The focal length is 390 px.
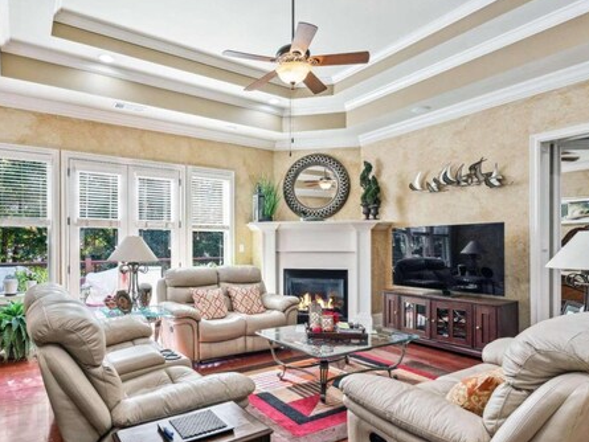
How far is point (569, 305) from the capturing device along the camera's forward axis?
6.30 metres

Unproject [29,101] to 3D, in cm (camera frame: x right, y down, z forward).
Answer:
(-311, -140, 435)

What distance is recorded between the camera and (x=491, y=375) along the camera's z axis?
1.89m

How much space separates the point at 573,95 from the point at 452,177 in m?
1.39

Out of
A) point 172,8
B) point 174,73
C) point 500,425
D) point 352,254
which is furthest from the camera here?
point 352,254

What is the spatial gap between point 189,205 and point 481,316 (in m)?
3.98

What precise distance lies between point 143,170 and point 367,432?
14.7 feet

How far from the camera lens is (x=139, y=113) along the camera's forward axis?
5.00 meters

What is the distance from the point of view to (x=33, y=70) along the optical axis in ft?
13.1

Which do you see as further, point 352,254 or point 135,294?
point 352,254

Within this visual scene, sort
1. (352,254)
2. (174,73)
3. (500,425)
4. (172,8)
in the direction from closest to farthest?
(500,425)
(172,8)
(174,73)
(352,254)

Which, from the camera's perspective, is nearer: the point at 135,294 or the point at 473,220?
the point at 135,294

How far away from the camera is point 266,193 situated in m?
6.20

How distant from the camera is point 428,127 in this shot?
5595 mm

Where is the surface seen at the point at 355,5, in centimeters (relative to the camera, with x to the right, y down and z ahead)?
(54, -201, 391)

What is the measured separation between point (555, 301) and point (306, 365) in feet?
9.01

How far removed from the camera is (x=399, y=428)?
174 centimetres

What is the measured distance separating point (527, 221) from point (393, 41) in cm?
246

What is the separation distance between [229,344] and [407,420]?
9.22 ft

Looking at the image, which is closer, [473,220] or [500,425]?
[500,425]

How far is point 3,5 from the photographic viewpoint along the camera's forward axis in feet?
10.4

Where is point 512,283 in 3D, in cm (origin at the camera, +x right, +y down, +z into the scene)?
(242, 72, 473)

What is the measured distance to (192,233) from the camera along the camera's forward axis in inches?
227
